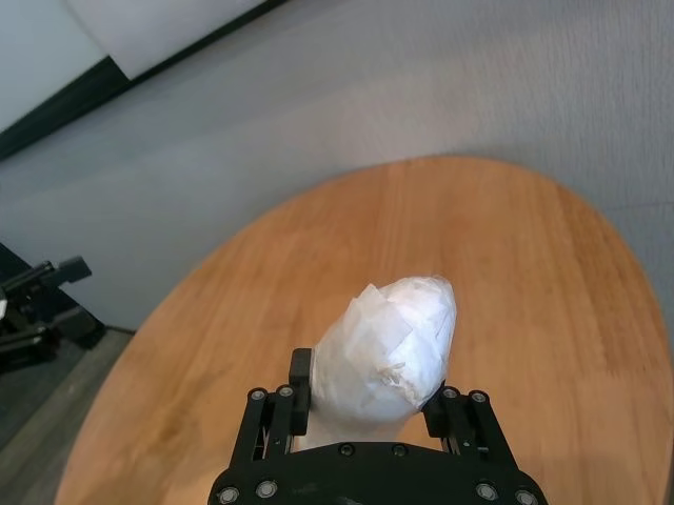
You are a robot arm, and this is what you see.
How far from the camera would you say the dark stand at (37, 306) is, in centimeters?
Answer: Around 32.6 centimeters.
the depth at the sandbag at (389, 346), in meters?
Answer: 0.123 meters, roughly.
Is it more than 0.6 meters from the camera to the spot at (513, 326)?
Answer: no
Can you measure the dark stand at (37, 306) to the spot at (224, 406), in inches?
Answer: Just about 7.2 inches.
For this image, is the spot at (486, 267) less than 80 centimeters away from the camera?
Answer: yes
